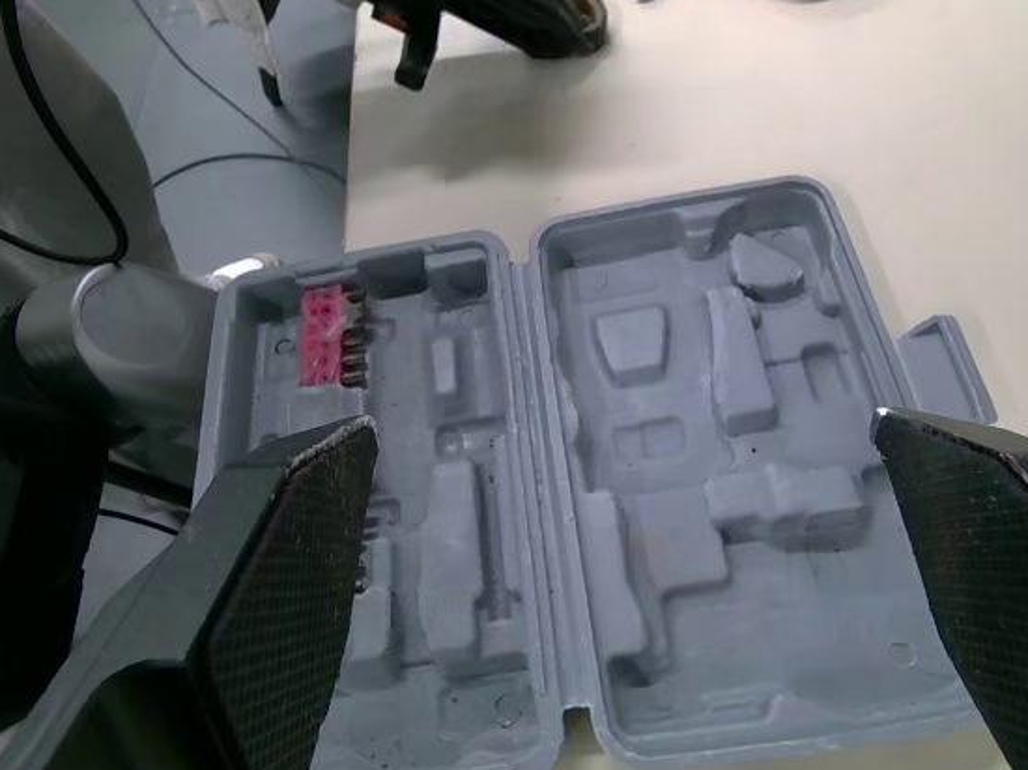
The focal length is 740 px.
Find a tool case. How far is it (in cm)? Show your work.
Position in the image: (632, 522)
Edges: (557, 221), (647, 769)
Apparent size = √((647 - 557)² + (769 - 221)²) = 555 px
Actual size ≈ 19.5 cm
Depth = focal length × actual size / apparent size = 740 × 19.5 / 555 = 26.0 cm
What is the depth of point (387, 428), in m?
0.274
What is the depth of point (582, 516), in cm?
23.9
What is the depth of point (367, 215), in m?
0.335
